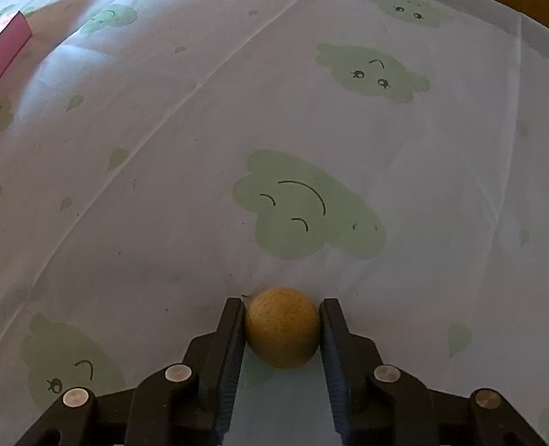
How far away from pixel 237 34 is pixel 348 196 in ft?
0.436

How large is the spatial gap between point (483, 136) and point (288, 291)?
135 mm

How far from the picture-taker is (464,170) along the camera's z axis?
14.7 cm

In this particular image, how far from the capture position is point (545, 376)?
0.338ft

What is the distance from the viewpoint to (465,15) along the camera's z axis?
20.7 cm

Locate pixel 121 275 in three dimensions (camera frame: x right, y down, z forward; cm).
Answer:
(-6.3, 2.2, 13.1)

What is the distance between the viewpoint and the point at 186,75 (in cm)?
17.9

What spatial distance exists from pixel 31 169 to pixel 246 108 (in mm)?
127

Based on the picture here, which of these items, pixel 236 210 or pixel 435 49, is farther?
pixel 435 49

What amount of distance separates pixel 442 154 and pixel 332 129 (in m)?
0.057

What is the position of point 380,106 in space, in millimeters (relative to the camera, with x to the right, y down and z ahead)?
(55, -61, 165)

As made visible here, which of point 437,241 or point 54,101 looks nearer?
point 437,241

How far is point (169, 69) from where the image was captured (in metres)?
0.183

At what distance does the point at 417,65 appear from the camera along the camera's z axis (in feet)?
0.587

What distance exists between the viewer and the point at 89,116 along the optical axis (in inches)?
6.68

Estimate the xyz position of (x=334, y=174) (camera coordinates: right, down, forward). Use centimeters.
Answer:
(2.7, -2.2, 14.9)

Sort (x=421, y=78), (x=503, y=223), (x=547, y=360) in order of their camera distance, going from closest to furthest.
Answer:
(x=547, y=360) < (x=503, y=223) < (x=421, y=78)

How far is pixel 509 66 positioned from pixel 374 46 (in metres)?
0.104

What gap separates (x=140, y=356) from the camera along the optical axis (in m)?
0.117

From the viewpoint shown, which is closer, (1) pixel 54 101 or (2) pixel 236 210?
(2) pixel 236 210

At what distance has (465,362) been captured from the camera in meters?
0.111

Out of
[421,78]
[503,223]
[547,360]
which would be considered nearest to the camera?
[547,360]

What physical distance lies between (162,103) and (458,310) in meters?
0.175
